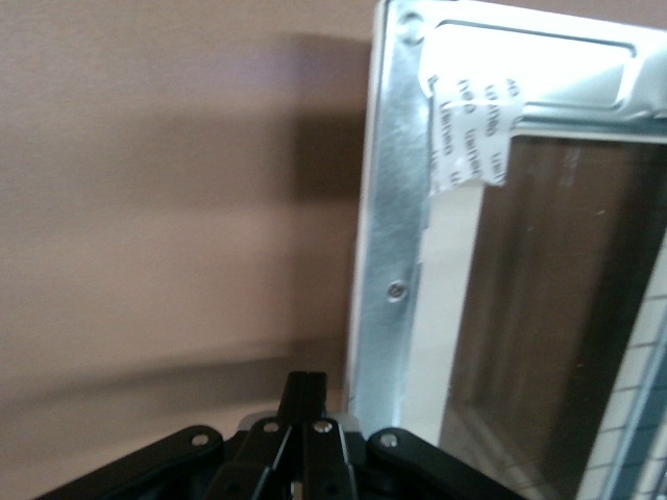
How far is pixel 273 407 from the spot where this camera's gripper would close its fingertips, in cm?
2.7

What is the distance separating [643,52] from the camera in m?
0.131

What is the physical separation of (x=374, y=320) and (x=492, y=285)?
0.248ft

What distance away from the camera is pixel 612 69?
0.131 m

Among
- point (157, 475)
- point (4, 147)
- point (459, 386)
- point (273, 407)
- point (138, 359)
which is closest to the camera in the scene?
point (157, 475)

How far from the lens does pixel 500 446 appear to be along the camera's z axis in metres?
0.216

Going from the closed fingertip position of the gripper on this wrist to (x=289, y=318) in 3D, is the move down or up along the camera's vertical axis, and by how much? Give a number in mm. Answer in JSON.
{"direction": "up", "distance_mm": 27}

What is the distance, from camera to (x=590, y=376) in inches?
8.46

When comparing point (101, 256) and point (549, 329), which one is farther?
point (549, 329)

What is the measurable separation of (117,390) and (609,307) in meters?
0.231

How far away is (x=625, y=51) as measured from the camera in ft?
0.426

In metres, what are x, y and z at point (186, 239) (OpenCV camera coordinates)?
(-0.052, -0.004, 0.137)

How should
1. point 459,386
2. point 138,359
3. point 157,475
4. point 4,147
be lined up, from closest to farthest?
point 157,475
point 4,147
point 138,359
point 459,386

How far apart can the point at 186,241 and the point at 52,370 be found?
64mm

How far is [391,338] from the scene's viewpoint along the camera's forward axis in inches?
5.45

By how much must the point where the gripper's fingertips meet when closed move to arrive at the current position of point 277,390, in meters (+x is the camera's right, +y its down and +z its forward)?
(-0.016, 0.005, 0.013)

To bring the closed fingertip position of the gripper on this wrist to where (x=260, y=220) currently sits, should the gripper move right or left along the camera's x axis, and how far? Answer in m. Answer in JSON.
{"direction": "left", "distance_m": 0.018}

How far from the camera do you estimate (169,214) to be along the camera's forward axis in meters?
0.133

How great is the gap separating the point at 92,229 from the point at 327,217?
0.079 meters

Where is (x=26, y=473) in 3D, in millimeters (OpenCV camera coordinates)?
(-114, 82, 146)

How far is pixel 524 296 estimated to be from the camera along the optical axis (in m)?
0.190

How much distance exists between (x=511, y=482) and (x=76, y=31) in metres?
0.282

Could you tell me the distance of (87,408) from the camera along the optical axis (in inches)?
5.72

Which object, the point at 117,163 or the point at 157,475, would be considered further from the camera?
the point at 117,163

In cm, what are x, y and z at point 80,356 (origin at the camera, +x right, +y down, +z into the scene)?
(-9.0, 3.7, 13.9)

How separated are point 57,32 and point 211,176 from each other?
55 mm
